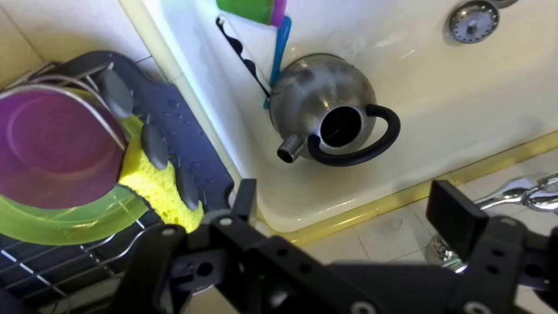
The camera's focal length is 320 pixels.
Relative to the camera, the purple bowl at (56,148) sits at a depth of 13.6 inches.
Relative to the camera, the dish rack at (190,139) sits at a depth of 16.7 inches.
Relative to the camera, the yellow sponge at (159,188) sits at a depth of 11.3 inches.
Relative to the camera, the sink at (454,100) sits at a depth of 26.5 inches.
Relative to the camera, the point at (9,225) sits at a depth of 13.6 inches.
